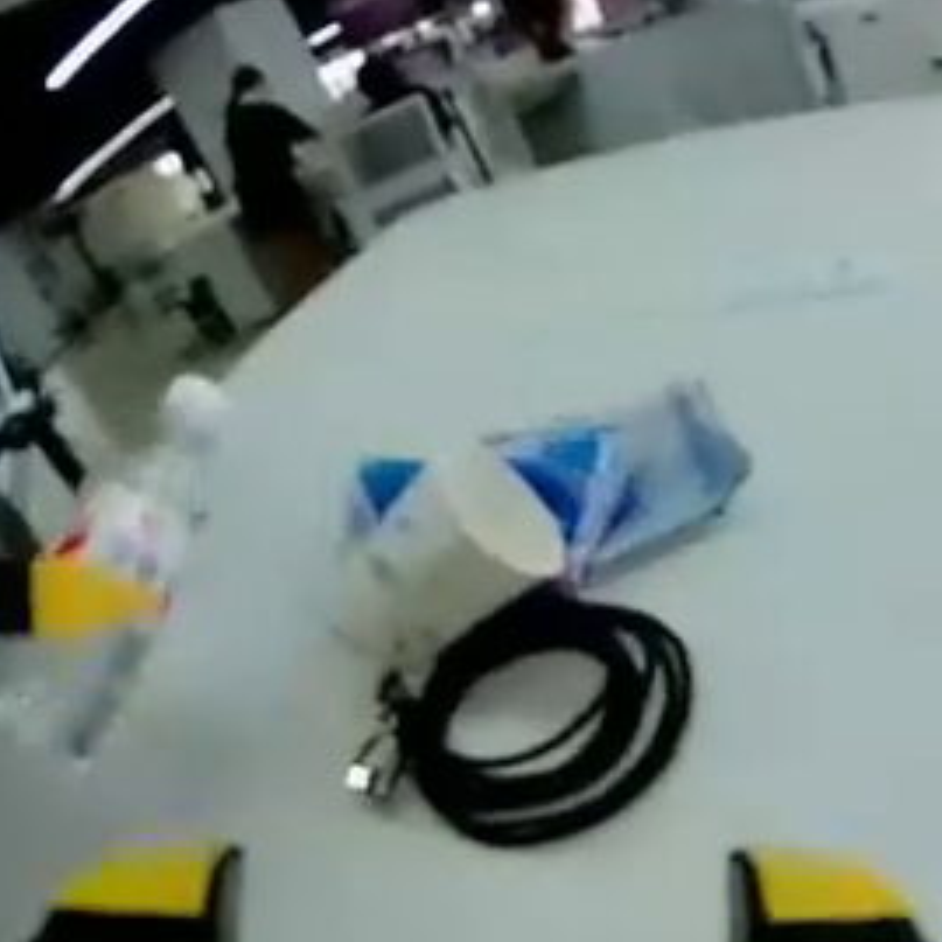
### To correct an aim that landed on the white paper cup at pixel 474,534 when the bottle at pixel 138,523 was the target, which way in the image should it move, left or right?
left

### If you cut out the white paper cup and the bottle at pixel 138,523 and pasted them in a row reversing their left-to-right order, which would be leftmost, the white paper cup or the bottle at pixel 138,523?
the white paper cup

